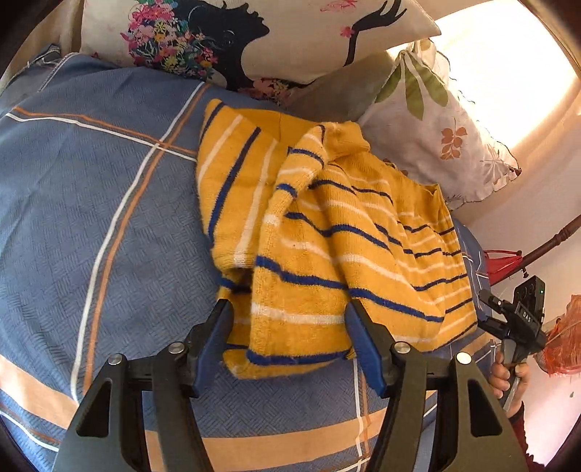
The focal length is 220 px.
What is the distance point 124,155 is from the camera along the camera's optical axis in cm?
12.4

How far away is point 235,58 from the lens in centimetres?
16.7

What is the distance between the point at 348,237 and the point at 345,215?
1.7cm

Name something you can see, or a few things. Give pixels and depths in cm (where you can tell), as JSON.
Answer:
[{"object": "blue bed cover", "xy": [91, 218]}, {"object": "pillows", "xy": [436, 120], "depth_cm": 25.9}, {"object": "yellow striped sweater", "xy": [327, 232], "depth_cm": 14.6}]

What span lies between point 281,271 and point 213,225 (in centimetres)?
4.7

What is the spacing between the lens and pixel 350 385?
136 mm

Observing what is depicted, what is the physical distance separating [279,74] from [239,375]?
0.943 feet

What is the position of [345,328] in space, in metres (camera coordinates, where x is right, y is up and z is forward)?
(0.032, -0.048, 0.118)

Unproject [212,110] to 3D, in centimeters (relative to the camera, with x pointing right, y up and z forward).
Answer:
(-6.6, 11.5, 15.8)

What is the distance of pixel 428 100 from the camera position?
23.3 centimetres

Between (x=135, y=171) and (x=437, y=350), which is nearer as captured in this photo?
(x=135, y=171)

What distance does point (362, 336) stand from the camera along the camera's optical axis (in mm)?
86

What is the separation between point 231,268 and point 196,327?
1.48 inches

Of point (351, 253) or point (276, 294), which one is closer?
point (276, 294)

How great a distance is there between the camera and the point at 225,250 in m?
0.11

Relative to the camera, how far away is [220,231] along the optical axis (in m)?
0.12

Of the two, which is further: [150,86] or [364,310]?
[150,86]

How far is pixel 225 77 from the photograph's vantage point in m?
0.20
